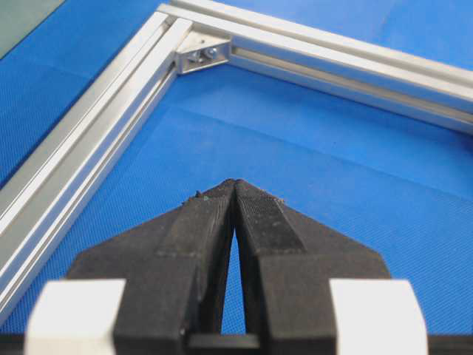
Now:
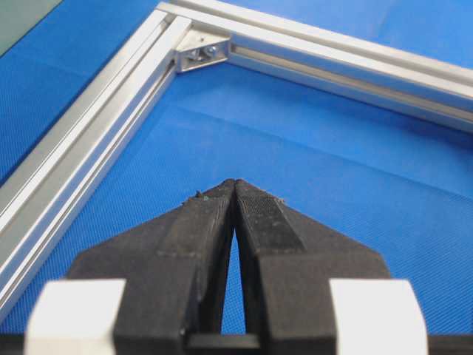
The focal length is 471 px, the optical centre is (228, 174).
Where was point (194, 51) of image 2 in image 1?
[194, 53]
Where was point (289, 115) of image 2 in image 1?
[289, 117]
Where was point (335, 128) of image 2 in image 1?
[335, 129]
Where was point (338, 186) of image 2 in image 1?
[338, 188]
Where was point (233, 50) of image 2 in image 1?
[234, 52]
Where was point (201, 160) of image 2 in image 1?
[201, 162]
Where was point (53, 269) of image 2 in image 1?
[54, 270]
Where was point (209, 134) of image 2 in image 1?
[209, 135]
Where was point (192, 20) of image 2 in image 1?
[193, 21]
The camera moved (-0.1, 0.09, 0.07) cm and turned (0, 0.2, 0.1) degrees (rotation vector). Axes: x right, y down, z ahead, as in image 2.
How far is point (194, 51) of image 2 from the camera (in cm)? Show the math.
Same point in image 1: (194, 53)
Lens distortion: small
Corrected for the turn = (194, 53) rotated by (0, -0.2, -0.1) degrees = (192, 53)
Shift in x = 192 - 194 = -2 px, too small to triangulate
Estimated depth ≈ 32.6 cm
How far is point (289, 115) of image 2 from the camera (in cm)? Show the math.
Same point in image 1: (289, 117)
Lens distortion: small
Corrected for the turn = (289, 117) rotated by (0, -0.2, -0.1) degrees = (287, 117)
Shift in x = 287 - 289 = -2 px, too small to triangulate
Estimated depth ≈ 31.3 cm
